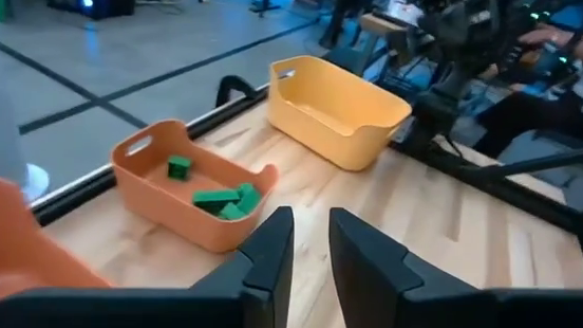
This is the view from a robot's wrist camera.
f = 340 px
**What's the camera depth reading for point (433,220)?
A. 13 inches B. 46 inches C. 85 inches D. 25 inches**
D.

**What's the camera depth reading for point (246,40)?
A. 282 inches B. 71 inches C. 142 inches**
C.

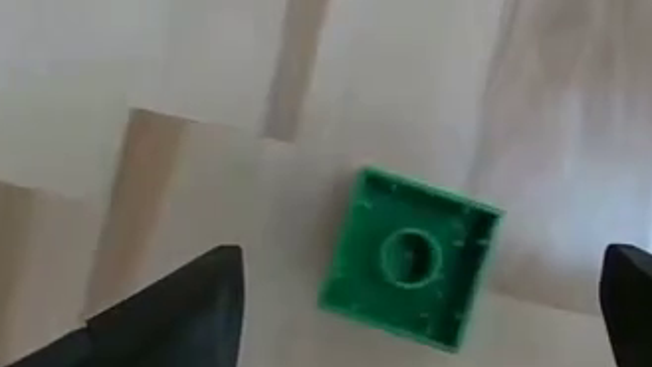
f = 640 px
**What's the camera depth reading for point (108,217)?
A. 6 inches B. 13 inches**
A.

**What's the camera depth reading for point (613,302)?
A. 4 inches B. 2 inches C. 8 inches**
A.

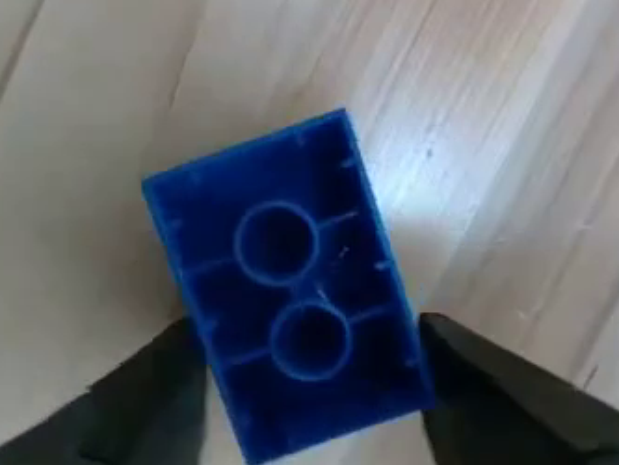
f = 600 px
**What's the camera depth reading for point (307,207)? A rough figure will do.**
4 inches

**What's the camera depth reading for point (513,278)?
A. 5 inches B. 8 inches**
A.

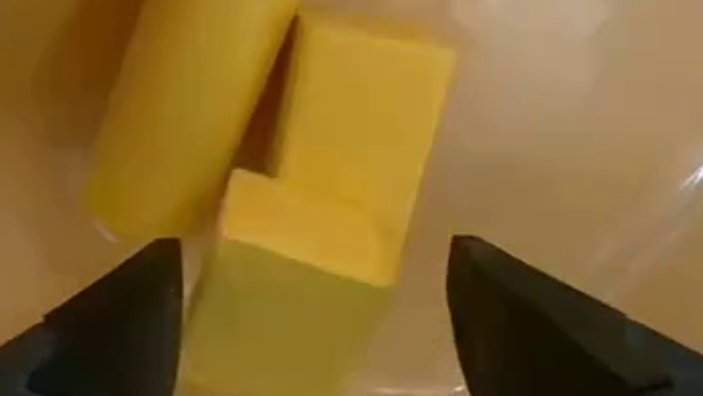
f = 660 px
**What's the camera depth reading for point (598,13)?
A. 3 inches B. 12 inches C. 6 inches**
C.

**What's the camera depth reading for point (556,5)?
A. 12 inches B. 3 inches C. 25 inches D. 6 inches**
D.

